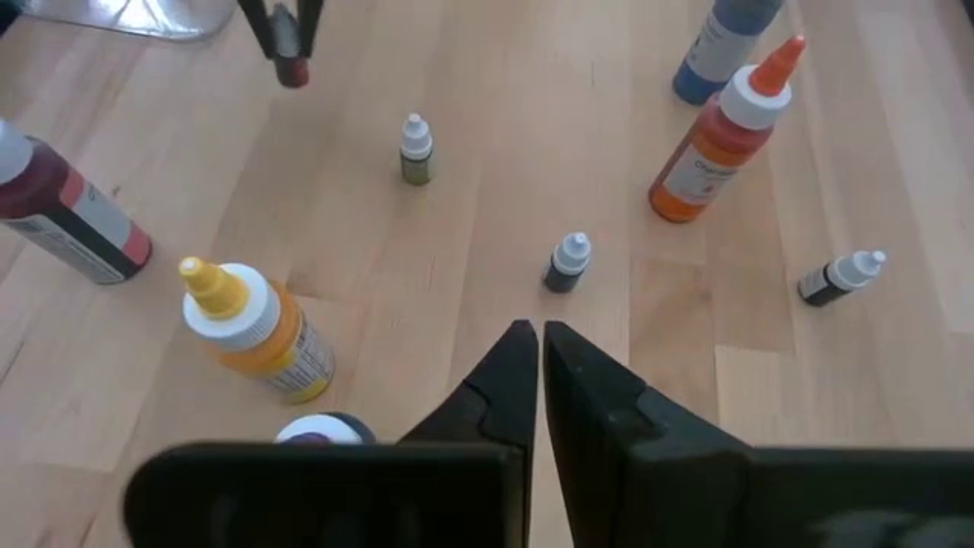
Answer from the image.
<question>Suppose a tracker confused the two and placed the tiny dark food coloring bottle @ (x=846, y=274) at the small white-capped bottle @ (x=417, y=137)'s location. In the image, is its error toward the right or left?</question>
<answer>Left</answer>
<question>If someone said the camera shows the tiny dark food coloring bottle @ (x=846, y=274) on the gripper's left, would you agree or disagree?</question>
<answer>Disagree</answer>
